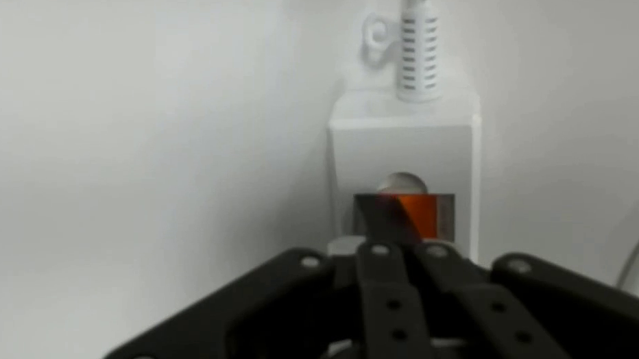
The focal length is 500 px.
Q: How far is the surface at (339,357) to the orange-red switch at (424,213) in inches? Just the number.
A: 3
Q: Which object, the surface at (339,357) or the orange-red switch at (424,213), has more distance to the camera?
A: orange-red switch at (424,213)
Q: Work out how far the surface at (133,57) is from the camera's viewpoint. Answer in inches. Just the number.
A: 8
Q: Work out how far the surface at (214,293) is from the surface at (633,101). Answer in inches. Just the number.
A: 6
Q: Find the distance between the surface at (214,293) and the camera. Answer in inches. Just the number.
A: 4
